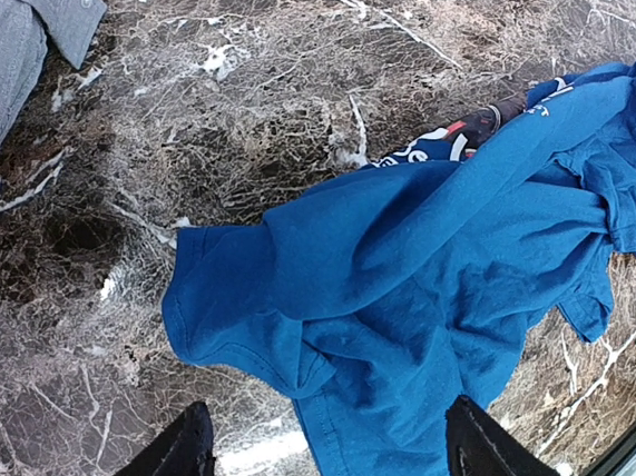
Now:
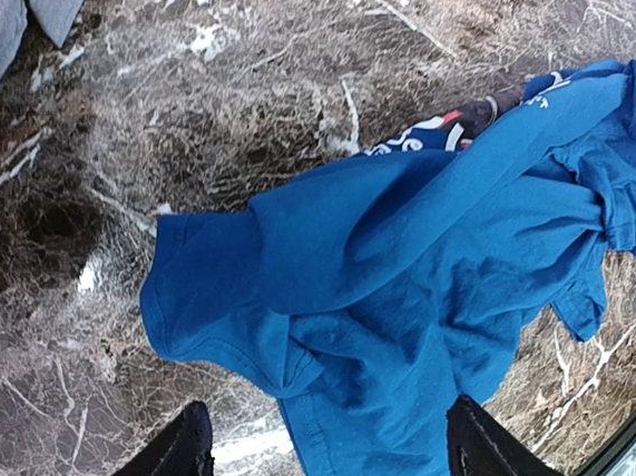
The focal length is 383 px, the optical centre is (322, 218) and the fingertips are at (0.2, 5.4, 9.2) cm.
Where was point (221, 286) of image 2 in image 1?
[238, 295]
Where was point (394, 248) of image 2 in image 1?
[399, 257]
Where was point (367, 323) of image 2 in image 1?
[376, 327]
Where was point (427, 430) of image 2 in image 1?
[435, 429]
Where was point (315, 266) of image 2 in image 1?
[325, 275]
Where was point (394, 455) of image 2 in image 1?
[404, 453]
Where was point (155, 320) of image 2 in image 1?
[176, 327]
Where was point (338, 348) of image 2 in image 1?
[348, 351]
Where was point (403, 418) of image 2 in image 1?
[412, 417]
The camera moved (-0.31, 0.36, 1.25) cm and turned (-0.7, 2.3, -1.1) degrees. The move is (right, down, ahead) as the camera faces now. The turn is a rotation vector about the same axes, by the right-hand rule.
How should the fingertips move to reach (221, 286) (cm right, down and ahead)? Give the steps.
In image 1: (238, 295)
Lens distortion: small
With the camera's turn undone = (238, 295) rotated by (0.7, -2.3, 1.1) degrees = (221, 289)
Disparity in y = 289 − 286 = 3 px, too small to triangulate
Depth ≈ 15.7 cm
Right of the camera ≈ -4.3 cm
Down from the camera ≈ 2.9 cm
Offset = (right, down, depth) − fingertips = (-4.3, 2.9, 15.7) − (0.2, 5.4, 9.2) = (-4.5, -2.5, 6.5) cm
Would the fingertips close on that exact spot? no
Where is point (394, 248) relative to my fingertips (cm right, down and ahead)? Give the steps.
In image 1: (399, 257)
Lens distortion: small
With the camera's turn undone = (399, 257) rotated by (0.7, -2.3, 1.1) degrees = (382, 253)
Disparity in x = 382 − 394 = -12 px
Pixels from centre = 382 − 322 = 60 px
Depth = (focal length × move right − pixels from centre × move ahead) ÷ disparity = (383 × (-0.31) − 60 × 1.25) ÷ (-12) = (-118.73 − 75) ÷ (-12) = -193.73 ÷ (-12) = 16.1 cm
Right of the camera = (x − centre x) × depth ÷ focal length = (394 − 322) × 16.1 ÷ 383 = 3.0 cm
Down from the camera = (y − centre y) × depth ÷ focal length = (248 − 218) × 16.1 ÷ 383 = 1.3 cm
Offset = (right, down, depth) − fingertips = (3.0, 1.3, 16.1) − (0.2, 5.4, 9.2) = (2.8, -4.1, 6.9) cm
Would the fingertips close on that exact spot? no
